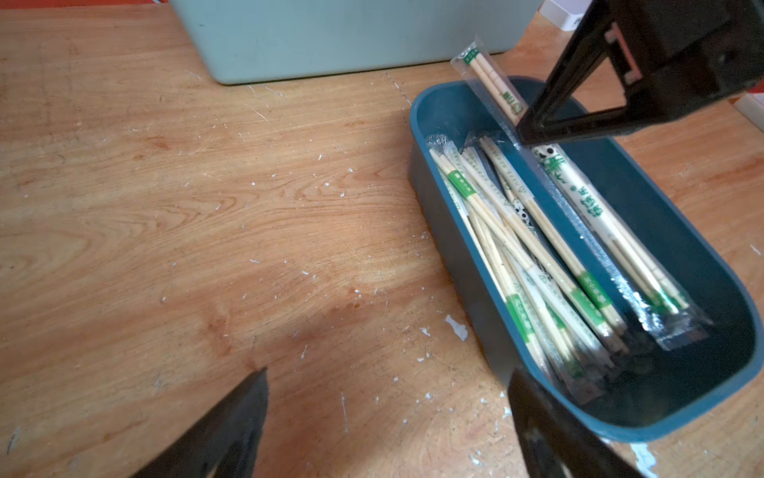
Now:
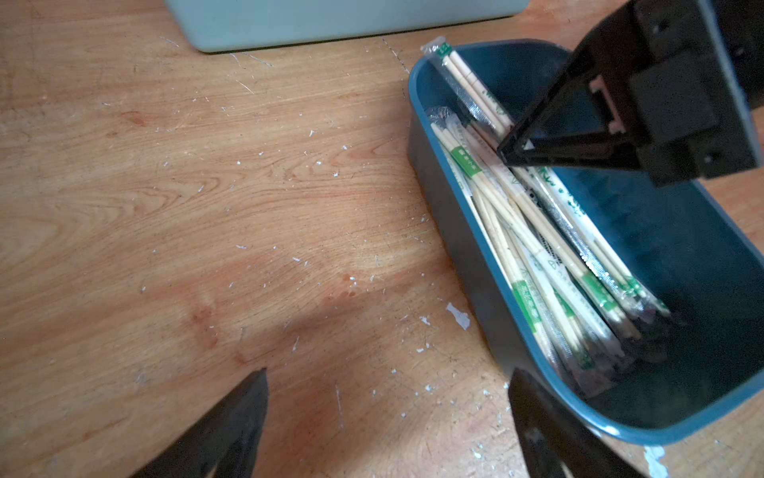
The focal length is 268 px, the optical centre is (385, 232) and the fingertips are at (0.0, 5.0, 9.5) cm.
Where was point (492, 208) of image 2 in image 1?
[487, 226]
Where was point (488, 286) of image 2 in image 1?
[483, 299]
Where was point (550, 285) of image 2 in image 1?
[541, 299]
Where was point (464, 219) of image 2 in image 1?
[461, 236]
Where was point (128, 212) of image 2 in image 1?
[151, 228]
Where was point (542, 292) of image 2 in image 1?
[534, 305]
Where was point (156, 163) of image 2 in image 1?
[178, 184]
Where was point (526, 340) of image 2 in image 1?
[519, 349]
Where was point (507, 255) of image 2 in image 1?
[502, 271]
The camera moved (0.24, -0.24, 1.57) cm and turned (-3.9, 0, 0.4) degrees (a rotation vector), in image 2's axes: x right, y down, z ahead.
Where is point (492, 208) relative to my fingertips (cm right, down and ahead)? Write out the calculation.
Same point in image 1: (487, 226)
Lens distortion: small
Without the rotation = (487, 226) rotated by (3.9, 0, -0.4) degrees = (487, 207)
Disparity in x = 487 − 492 = -5 px, too small to triangulate
Depth ≈ 21.4 cm
Right of the camera = (x − centre x) × depth ÷ focal length = (492 − 385) × 21.4 ÷ 268 = 8.5 cm
Down from the camera = (y − centre y) × depth ÷ focal length = (208 − 232) × 21.4 ÷ 268 = -1.9 cm
Offset = (right, down, depth) − fingertips = (8.5, -1.9, 21.4) − (0.0, 5.0, 9.5) = (8.5, -6.9, 11.9) cm
Would the fingertips close on that exact spot? no
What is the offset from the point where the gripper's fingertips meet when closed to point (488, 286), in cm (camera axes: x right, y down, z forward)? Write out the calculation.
Same point in image 1: (483, 299)
Lens distortion: small
Without the rotation = (483, 299) rotated by (3.9, 0, -0.4) degrees = (482, 279)
Disparity in y = 279 − 286 = -7 px, too small to triangulate
Depth ≈ 14.7 cm
Right of the camera ≈ 5.7 cm
Down from the camera ≈ 2.8 cm
Offset = (right, down, depth) − fingertips = (5.7, 2.8, 14.7) − (0.0, 5.0, 9.5) = (5.7, -2.2, 5.2) cm
Would the fingertips close on that exact spot? no
